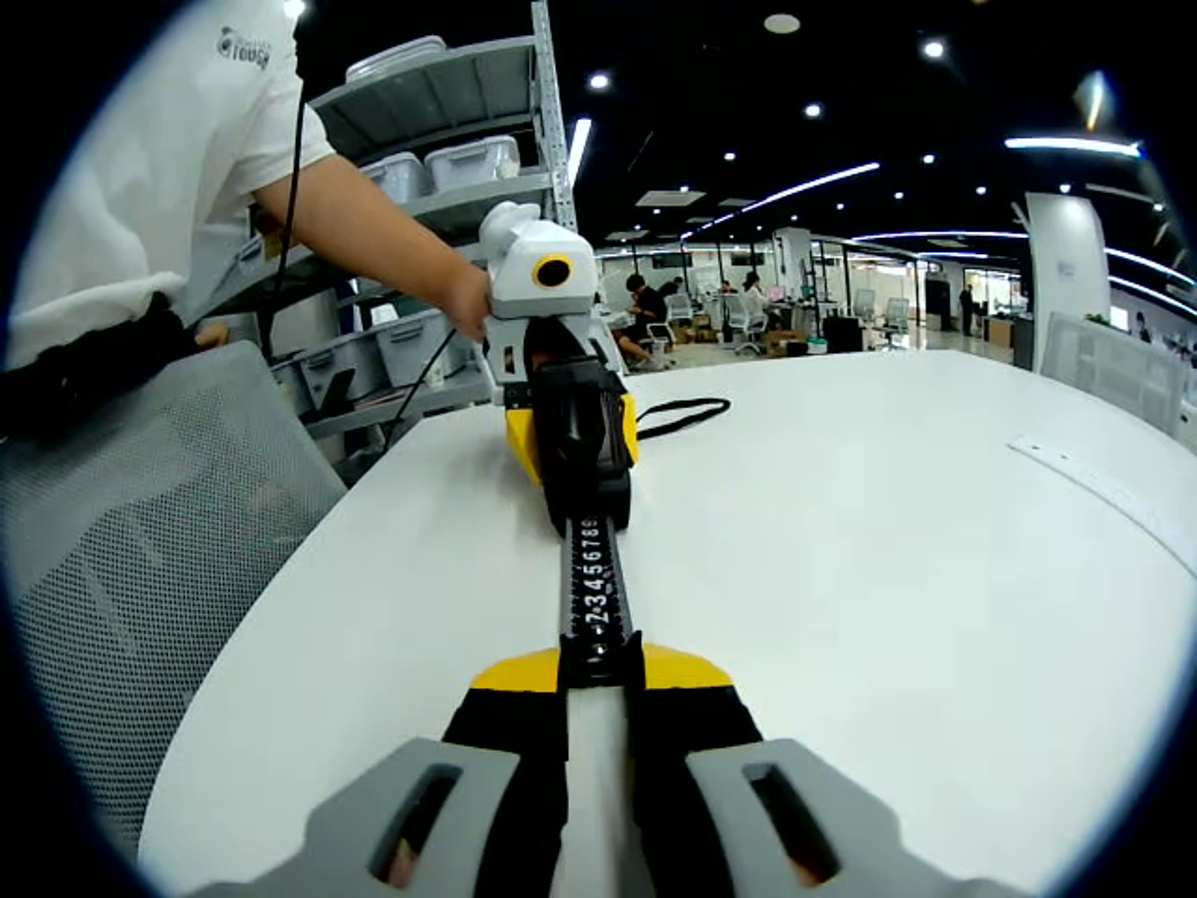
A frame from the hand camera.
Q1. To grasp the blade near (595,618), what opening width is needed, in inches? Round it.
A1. About 1 in.

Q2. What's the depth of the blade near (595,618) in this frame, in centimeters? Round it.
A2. About 13 cm.

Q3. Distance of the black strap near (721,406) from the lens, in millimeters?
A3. About 373 mm.

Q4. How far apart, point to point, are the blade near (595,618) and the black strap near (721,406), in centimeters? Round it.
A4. About 29 cm.

